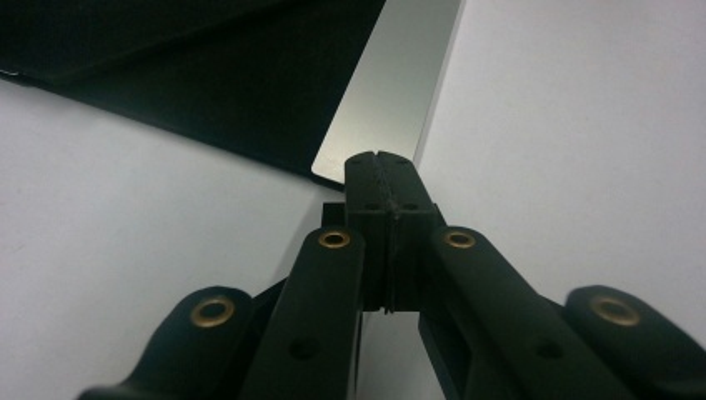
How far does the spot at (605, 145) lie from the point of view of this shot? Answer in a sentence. The camera is separated from the spot at (605, 145) by 0.131 m.
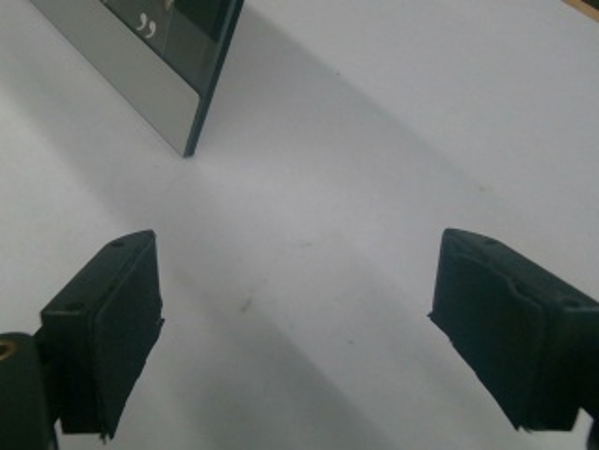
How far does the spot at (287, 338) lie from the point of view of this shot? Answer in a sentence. The camera is separated from the spot at (287, 338) by 0.133 m.
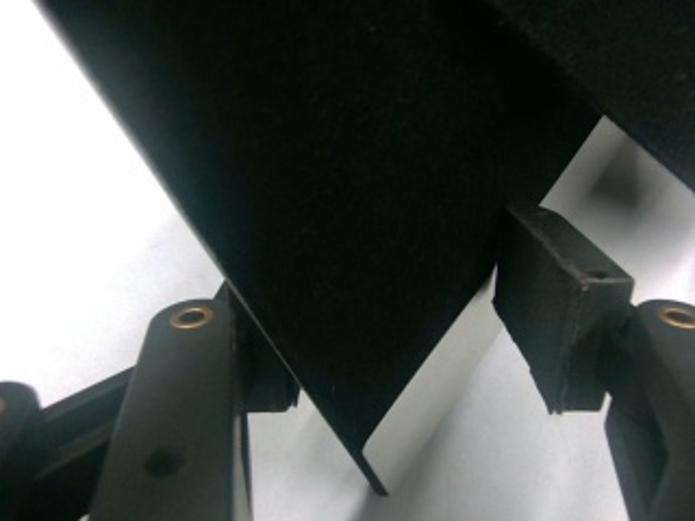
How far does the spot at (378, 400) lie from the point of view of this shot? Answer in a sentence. The camera is separated from the spot at (378, 400) by 0.091 m.
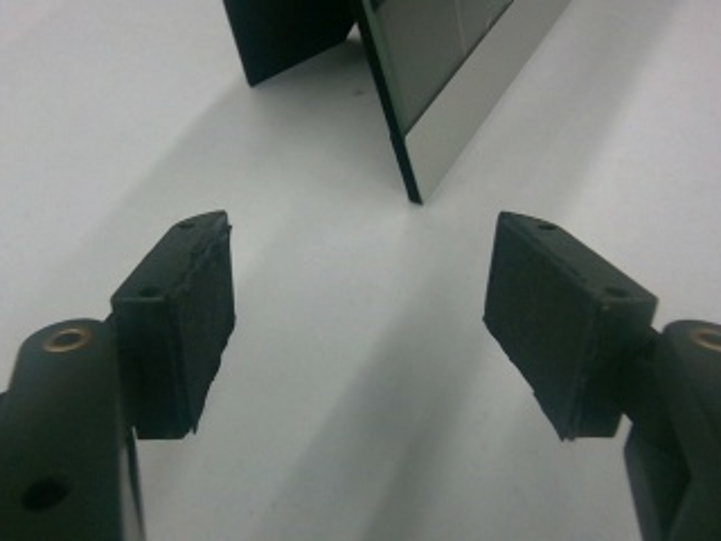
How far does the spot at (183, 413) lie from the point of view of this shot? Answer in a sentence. The camera is separated from the spot at (183, 413) by 0.077 m.
